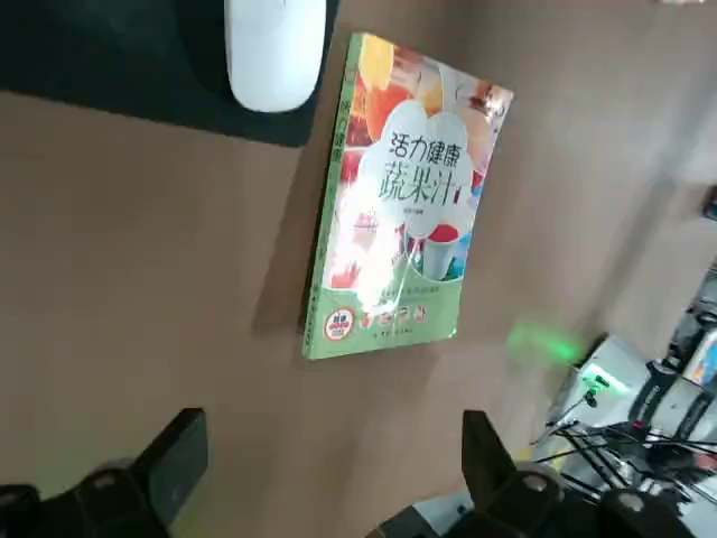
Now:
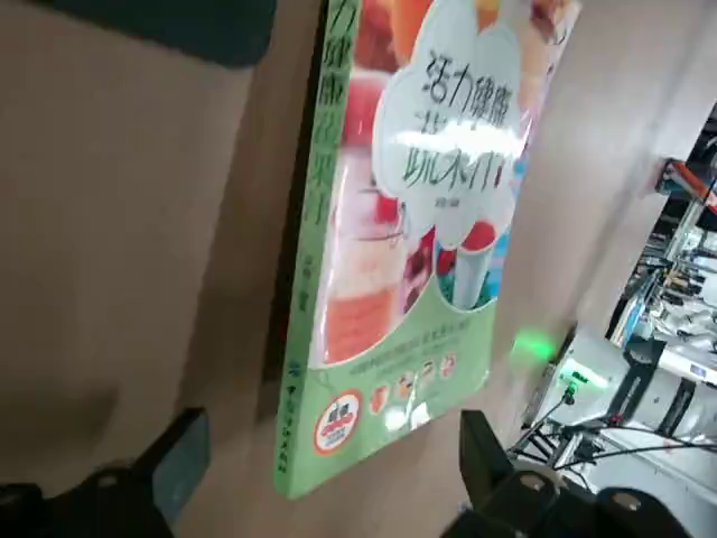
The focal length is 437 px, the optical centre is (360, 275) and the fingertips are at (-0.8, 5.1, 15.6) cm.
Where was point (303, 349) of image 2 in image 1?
[319, 277]
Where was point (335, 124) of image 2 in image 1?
[336, 171]
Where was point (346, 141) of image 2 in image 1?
[342, 179]
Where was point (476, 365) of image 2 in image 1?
[447, 321]
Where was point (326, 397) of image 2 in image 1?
[331, 306]
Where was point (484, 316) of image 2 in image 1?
[451, 288]
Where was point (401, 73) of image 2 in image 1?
[374, 145]
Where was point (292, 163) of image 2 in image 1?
[319, 188]
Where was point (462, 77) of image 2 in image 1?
[417, 143]
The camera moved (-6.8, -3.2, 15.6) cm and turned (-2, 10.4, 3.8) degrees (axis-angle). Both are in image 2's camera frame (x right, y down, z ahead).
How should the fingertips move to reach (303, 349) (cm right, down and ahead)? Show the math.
Match in image 1: (319, 277)
Lens distortion: small
Corrected for the turn = (319, 277) rotated by (2, -10.4, -3.8) degrees = (236, 267)
Shift in y = 267 - 349 = -82 px
Pixels from centre = 267 - 275 = -8 px
Depth = (focal length * move down - pixels from centre * move ahead) / shift = (437 * (-3.2) - (-8) * 15.6) / (-82) = (-1398.4 - (-124.8)) / (-82) = -1273.6 / (-82) = 15.5 cm
Right of the camera = (x - centre x) * depth / focal length = (303 - 360) * 15.5 / 437 = -2.0 cm
Down from the camera = (y - centre y) * depth / focal length = (349 - 275) * 15.5 / 437 = 2.6 cm
From the fingertips = (right, down, depth) - fingertips = (-2.0, 2.6, 15.5) - (-0.8, 5.1, 15.6) = (-1.2, -2.5, -0.1) cm
Would the fingertips close on that exact spot? no
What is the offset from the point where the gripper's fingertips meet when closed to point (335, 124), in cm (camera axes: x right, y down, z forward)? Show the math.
Match in image 1: (336, 171)
Lens distortion: small
Corrected for the turn = (336, 171) rotated by (2, -10.4, -3.8) degrees = (246, 156)
Shift in x = 246 - 335 = -89 px
Pixels from centre = 246 - 360 = -114 px
Depth = (focal length * move right - pixels from centre * move ahead) / shift = (437 * (-6.8) - (-114) * 15.6) / (-89) = (-2971.6 - (-1778.4)) / (-89) = -1193.2 / (-89) = 13.4 cm
Right of the camera = (x - centre x) * depth / focal length = (335 - 360) * 13.4 / 437 = -0.8 cm
Down from the camera = (y - centre y) * depth / focal length = (124 - 275) * 13.4 / 437 = -4.6 cm
From the fingertips = (right, down, depth) - fingertips = (-0.8, -4.6, 13.4) - (-0.8, 5.1, 15.6) = (0.0, -9.7, -2.2) cm
Would the fingertips close on that exact spot? no
